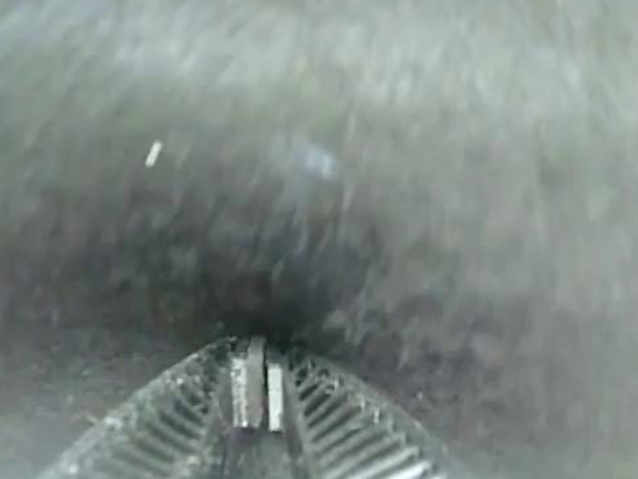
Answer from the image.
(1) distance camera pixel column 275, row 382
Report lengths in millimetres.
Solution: 117 millimetres
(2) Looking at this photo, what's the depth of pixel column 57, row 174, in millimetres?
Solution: 120 millimetres
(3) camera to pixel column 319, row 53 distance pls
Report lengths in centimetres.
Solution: 11.8 centimetres
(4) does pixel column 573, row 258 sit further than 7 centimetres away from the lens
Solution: yep
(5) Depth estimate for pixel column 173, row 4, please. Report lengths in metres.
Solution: 0.114 metres
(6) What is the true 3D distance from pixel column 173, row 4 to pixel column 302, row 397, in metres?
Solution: 0.077 metres
